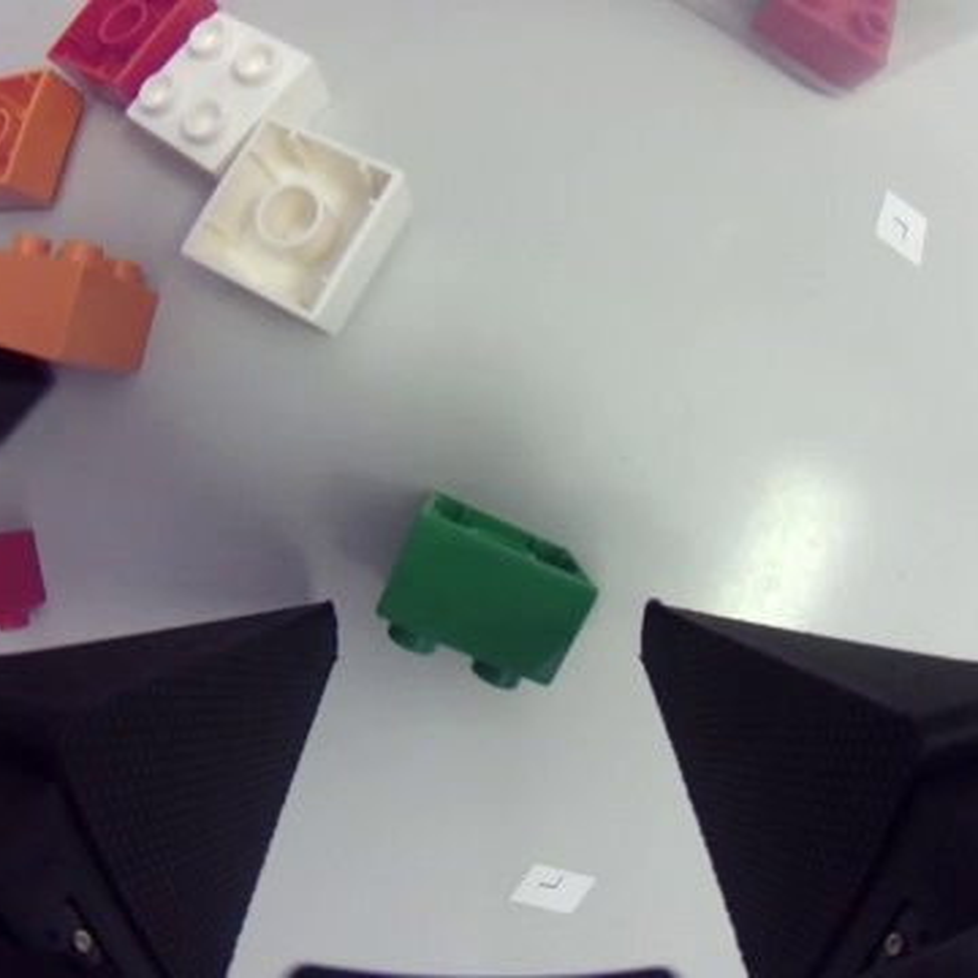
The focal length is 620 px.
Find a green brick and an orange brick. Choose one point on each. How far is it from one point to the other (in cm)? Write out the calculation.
Green brick: pixel (487, 596), depth ≈ 9.6 cm
Orange brick: pixel (66, 302), depth ≈ 9.1 cm
Offset in the image plane ≈ 9.2 cm
Depth offset = 9.6 - 9.1 = 0.5 cm
Distance = sqrt(offset in the image plane^2 + depth offset^2) = sqrt(9.2^2 + 0.5^2) = 9.2 cm
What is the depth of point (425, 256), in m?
0.12
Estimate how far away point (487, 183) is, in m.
0.12
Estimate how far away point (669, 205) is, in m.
0.12
